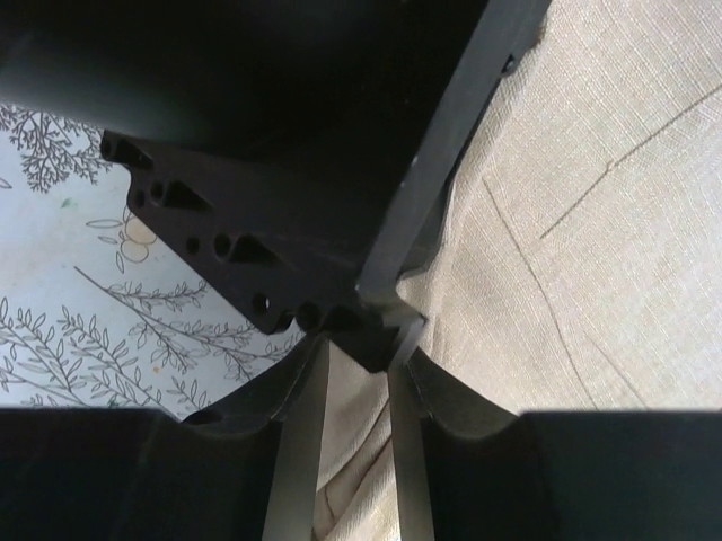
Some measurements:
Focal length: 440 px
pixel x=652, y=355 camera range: 8.5 in
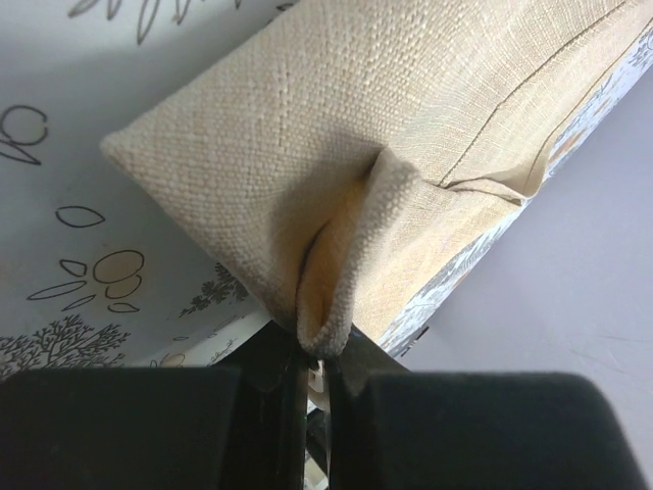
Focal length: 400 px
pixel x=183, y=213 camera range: 2.9 in
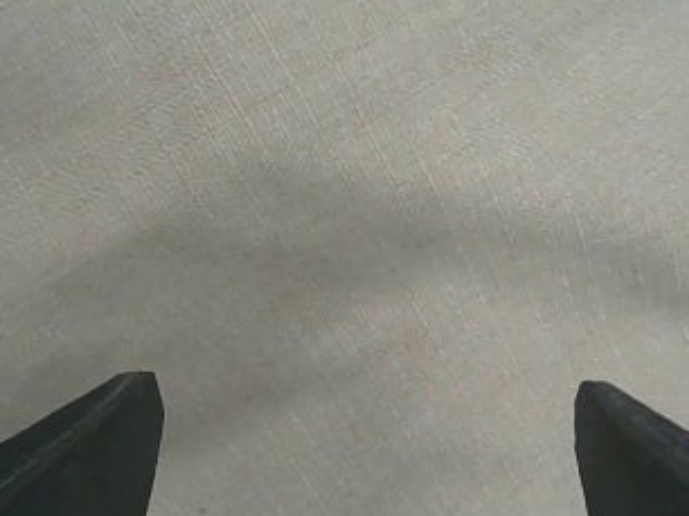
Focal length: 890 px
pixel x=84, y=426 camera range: 4.6 in
